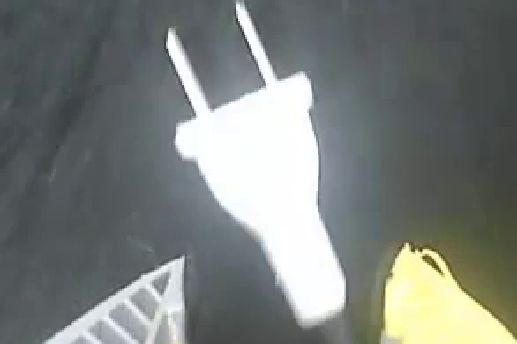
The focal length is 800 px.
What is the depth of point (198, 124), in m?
0.134
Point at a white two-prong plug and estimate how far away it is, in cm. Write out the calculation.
Location: (263, 157)
Edges: (204, 177), (319, 157)
Size in the image = √((319 − 204)² + (177 − 157)²) = 117 px
Physical size ≈ 2.0 cm
Distance = focal length × physical size / size in the image = 800 × 2.0 / 117 = 13.7 cm
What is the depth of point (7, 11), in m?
0.129
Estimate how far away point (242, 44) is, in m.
0.134
